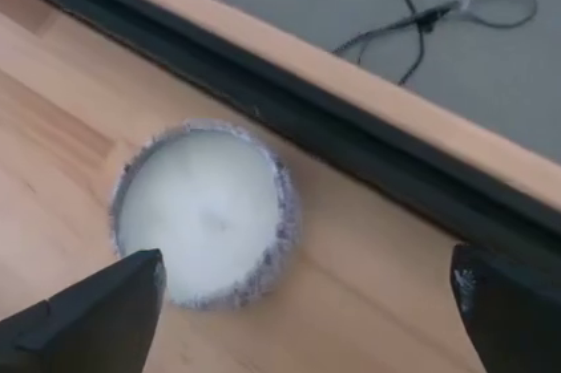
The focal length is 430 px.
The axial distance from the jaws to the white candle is 35mm.
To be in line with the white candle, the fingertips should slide 32mm to the left.
